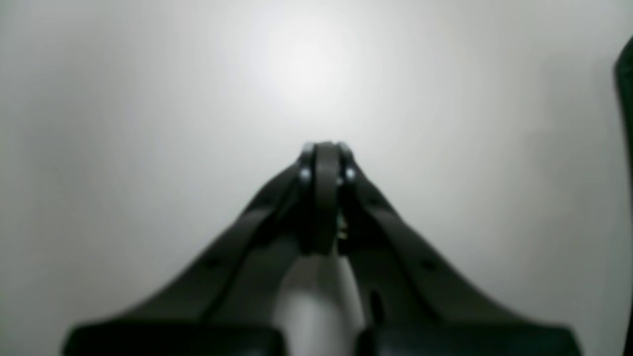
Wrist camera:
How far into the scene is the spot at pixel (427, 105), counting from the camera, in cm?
16.9 centimetres.

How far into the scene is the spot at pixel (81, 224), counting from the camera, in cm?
15.5 centimetres.

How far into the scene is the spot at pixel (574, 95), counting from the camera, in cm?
17.0 centimetres.

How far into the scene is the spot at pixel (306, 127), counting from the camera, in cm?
16.6 centimetres.

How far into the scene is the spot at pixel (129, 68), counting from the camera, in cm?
16.7 centimetres.

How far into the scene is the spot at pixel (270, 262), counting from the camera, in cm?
8.0 centimetres.

